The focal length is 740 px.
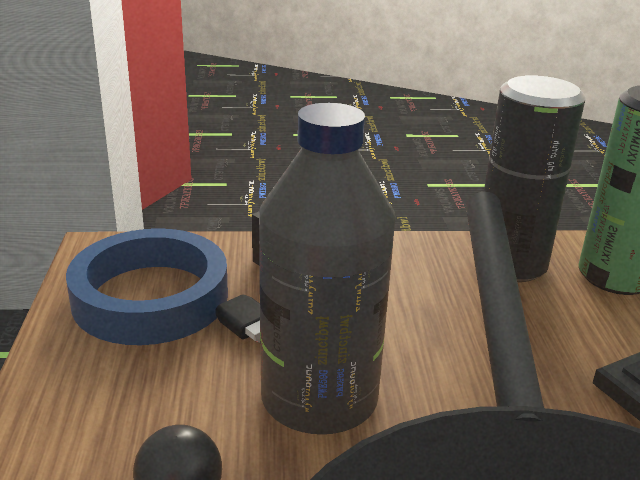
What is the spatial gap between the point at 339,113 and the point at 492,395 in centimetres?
18.8

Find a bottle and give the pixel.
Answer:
(324,278)

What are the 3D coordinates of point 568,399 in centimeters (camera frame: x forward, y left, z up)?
(41.6, -13.9, -8.9)

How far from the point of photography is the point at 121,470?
1.185ft

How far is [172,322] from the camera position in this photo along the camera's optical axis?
44.3 cm

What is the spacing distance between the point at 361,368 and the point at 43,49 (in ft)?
3.70

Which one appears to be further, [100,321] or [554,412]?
[100,321]

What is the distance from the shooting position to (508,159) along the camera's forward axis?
477 millimetres

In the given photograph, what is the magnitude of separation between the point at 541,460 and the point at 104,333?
25.7 centimetres

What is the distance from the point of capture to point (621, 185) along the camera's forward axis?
1.556 feet

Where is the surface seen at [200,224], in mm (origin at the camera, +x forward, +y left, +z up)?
(1920, 309, 40)

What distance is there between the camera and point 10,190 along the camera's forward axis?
4.693 feet

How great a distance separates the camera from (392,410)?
404mm

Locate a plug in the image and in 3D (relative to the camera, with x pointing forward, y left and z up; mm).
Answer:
[241, 316], at (455, 48, -47)

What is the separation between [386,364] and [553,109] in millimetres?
185

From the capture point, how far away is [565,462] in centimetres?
34.0

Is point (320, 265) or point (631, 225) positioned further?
point (631, 225)

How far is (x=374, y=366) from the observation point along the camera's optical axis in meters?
0.38

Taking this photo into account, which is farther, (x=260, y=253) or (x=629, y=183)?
(x=629, y=183)
